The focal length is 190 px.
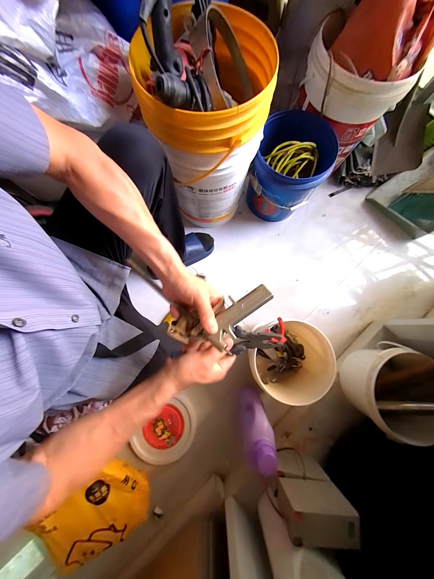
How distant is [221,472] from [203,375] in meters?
0.566

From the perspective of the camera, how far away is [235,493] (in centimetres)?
59.0

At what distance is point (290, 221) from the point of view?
0.855m

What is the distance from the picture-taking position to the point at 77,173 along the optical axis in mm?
272

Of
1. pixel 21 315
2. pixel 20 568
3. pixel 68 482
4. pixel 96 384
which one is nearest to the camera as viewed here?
pixel 21 315

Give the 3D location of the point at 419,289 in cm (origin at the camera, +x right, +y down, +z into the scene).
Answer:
(86.2, 0.1, 82.2)

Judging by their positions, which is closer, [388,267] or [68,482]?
[68,482]

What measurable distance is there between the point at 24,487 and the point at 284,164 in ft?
2.998

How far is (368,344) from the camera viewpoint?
67.7cm

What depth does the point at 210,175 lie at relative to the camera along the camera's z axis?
517 mm

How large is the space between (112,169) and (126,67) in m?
0.444

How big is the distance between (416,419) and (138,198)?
2.889 ft

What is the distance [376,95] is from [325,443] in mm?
1033

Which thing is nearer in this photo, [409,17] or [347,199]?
[409,17]

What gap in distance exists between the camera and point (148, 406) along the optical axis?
1.019ft

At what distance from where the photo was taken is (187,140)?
16.68 inches

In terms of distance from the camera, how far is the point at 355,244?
0.875 metres

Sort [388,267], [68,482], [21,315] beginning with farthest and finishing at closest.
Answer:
[388,267]
[68,482]
[21,315]

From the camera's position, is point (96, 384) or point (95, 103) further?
point (95, 103)

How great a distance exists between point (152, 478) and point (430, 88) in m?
1.788

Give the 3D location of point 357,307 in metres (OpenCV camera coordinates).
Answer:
(0.555, 0.073, 0.764)

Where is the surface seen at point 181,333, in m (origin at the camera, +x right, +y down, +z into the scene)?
(-0.060, 0.074, 0.326)

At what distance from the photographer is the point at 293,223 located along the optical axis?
0.852 meters
